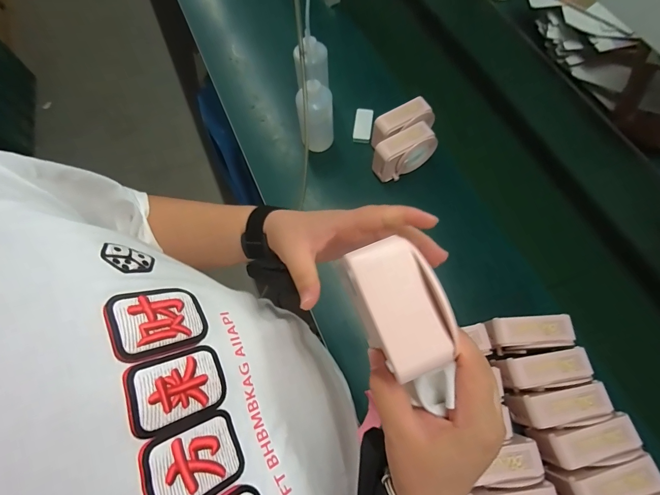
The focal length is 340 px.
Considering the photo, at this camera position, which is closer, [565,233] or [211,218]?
[211,218]

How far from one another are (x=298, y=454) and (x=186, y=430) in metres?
0.085

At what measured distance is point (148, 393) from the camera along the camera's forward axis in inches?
7.29

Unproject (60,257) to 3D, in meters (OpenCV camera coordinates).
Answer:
(-0.155, 0.006, 0.195)

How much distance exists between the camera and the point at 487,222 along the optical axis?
2.295 ft

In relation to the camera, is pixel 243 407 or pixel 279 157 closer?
pixel 243 407

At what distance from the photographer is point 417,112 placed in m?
0.719

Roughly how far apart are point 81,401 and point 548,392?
1.959 ft

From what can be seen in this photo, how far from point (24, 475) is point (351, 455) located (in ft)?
0.957

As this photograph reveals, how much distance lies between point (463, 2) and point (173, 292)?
1.193m

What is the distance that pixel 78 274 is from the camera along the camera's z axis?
19.5cm

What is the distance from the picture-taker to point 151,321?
204 mm

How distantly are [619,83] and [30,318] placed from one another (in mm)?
1126

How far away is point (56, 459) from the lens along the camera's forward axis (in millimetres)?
149

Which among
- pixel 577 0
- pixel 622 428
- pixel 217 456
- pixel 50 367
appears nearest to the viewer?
pixel 50 367

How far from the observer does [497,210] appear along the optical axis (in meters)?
0.694

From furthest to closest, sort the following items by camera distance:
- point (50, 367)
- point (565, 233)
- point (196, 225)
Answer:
point (565, 233) > point (196, 225) > point (50, 367)

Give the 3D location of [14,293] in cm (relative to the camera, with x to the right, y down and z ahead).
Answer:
(-15.6, 2.3, 16.8)

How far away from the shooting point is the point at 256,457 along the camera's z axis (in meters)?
0.212

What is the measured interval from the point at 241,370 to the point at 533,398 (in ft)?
1.621

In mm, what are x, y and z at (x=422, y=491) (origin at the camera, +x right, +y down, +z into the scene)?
(63, 168, 234)

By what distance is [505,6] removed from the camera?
93.9cm

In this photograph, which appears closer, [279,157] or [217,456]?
[217,456]
